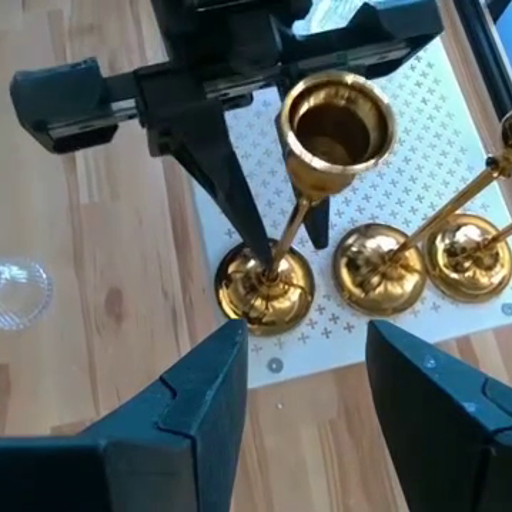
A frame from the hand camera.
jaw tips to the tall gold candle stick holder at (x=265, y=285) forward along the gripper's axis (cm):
18
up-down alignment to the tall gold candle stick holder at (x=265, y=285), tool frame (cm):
down by 7
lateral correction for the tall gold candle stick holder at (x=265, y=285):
left
